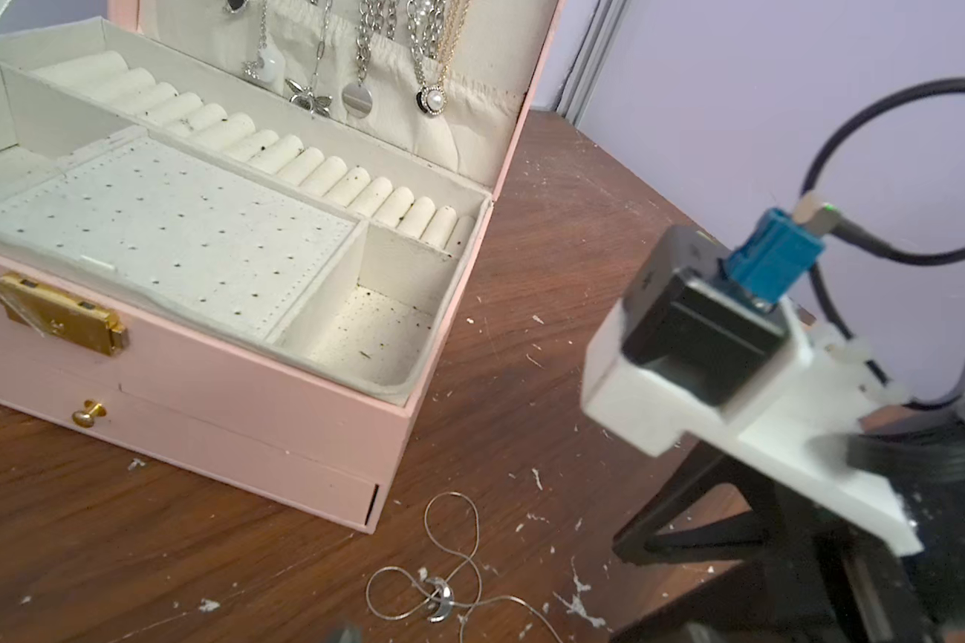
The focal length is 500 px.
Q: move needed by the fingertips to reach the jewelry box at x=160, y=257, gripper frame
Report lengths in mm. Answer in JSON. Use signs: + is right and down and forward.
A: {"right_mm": -138, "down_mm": -30, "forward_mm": 126}
